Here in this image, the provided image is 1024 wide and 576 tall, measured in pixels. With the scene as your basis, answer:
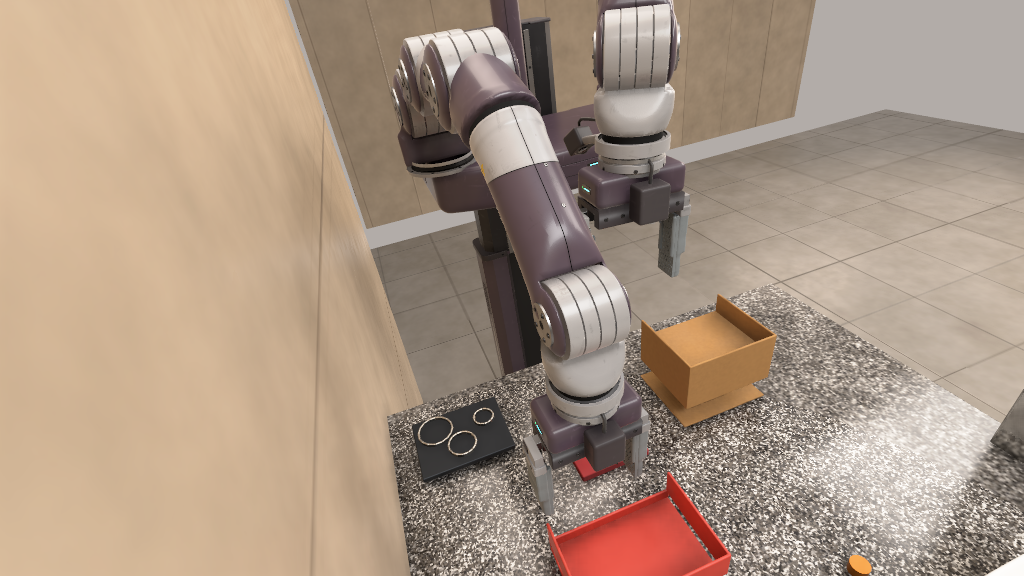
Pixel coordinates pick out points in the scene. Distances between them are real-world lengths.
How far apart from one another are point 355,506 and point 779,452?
0.508 metres

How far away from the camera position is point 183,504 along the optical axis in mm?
159

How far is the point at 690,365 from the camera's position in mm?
619

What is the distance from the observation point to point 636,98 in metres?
0.407

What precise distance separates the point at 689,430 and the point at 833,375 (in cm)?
23.9

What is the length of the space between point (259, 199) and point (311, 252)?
156mm

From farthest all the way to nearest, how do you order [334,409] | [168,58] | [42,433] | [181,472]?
[334,409], [168,58], [181,472], [42,433]

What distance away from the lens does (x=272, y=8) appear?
0.884 metres

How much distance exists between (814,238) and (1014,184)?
4.594 ft

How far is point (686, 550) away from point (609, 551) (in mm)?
81

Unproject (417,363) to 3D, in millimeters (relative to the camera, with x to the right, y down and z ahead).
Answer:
(-450, 360, 2230)

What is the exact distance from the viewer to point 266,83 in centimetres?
57.0

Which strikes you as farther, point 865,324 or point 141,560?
point 865,324

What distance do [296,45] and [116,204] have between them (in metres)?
1.207

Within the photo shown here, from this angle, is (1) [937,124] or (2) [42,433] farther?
(1) [937,124]

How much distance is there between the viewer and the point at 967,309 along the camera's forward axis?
202.3cm

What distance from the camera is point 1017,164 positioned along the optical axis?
3.058 m

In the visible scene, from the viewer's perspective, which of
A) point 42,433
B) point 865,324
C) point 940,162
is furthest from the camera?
point 940,162

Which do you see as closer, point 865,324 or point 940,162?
point 865,324

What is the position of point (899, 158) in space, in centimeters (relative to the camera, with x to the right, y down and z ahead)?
(280.1, -93.6, 338.2)

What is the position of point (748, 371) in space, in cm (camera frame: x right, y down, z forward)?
(31.2, 11.0, 61.7)

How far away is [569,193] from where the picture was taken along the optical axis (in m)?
0.385

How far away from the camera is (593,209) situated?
1.486 ft
